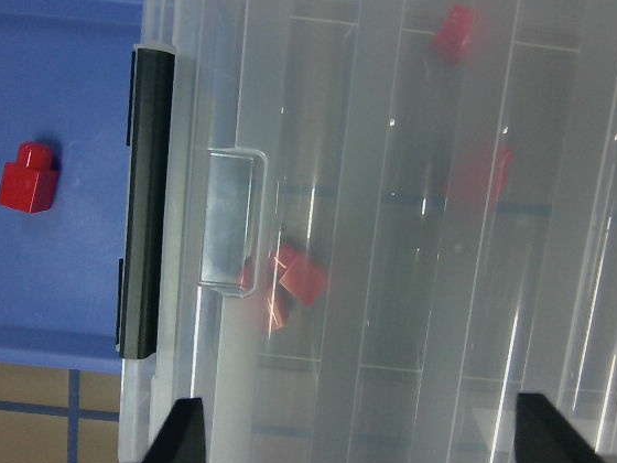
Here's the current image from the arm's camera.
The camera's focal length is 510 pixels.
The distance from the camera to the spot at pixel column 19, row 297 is 47.9 centimetres.
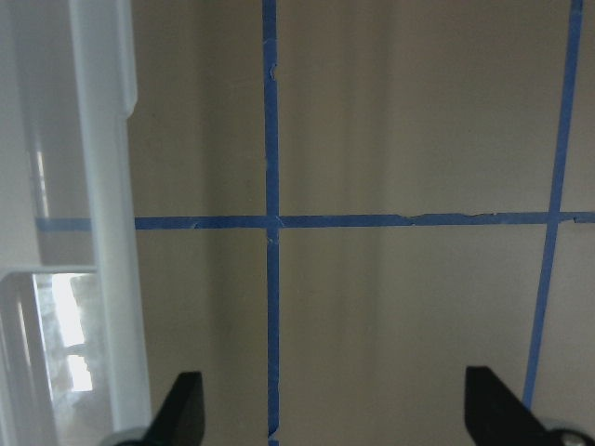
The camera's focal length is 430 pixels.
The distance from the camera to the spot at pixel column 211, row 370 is 37.4 centimetres.
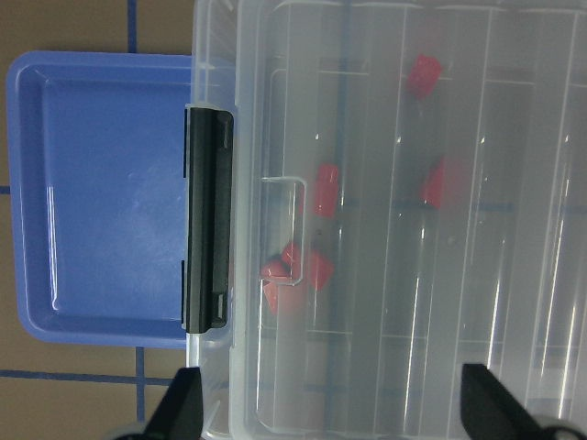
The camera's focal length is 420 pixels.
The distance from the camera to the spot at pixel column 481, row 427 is 13.0 centimetres.
